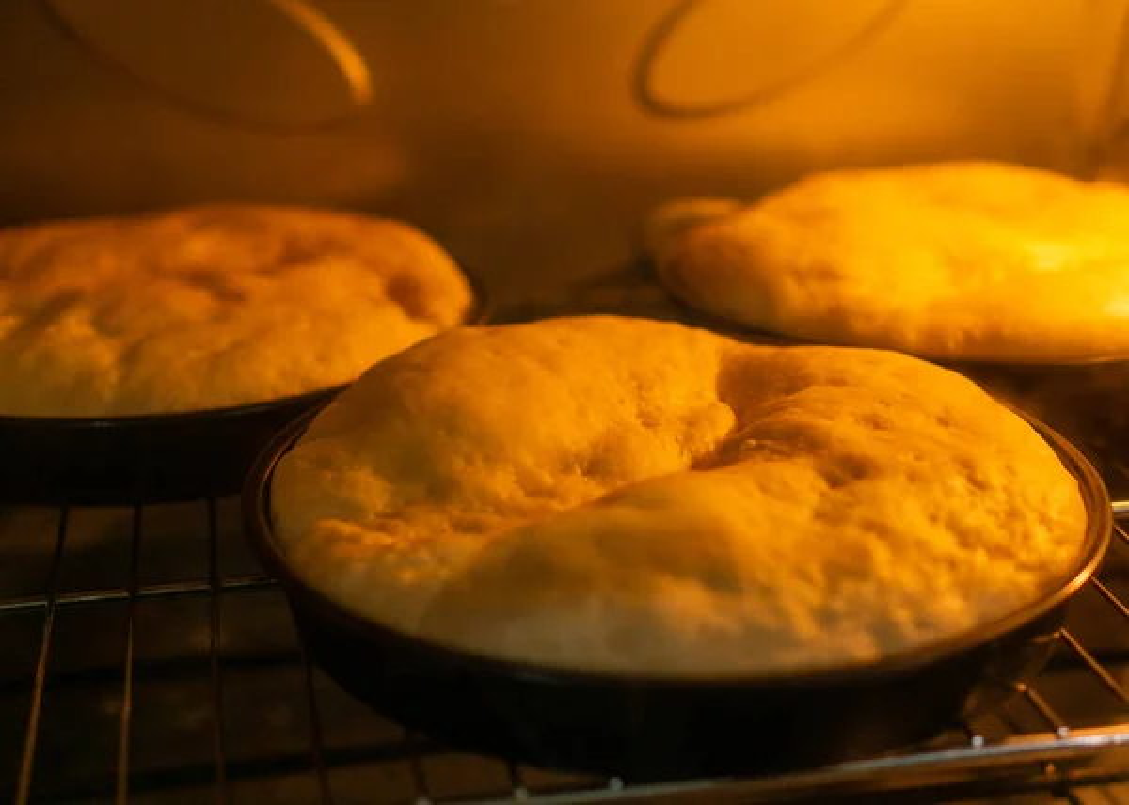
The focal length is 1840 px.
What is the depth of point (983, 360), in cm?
67.1
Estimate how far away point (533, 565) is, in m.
0.500
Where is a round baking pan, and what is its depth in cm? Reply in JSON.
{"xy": [672, 706], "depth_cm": 46.5}
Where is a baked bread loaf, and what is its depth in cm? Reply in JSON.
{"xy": [672, 503], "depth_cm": 51.4}
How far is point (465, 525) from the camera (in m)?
0.531
